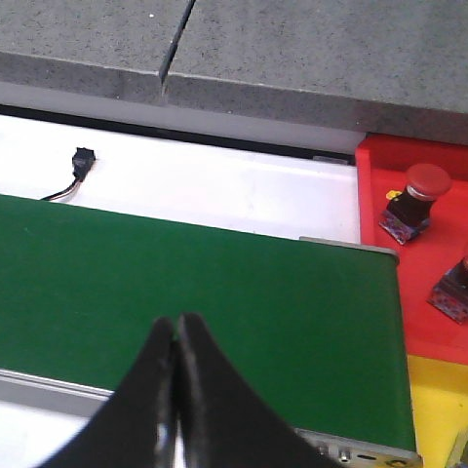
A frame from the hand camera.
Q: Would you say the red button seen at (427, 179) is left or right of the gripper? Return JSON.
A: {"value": "right"}
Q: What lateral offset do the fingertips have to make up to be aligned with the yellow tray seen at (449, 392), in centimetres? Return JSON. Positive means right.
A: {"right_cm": 21.3}
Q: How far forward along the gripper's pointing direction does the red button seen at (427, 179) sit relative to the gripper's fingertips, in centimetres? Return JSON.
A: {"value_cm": 31.1}
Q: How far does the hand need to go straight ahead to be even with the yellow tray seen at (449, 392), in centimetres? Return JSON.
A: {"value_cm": 21.3}
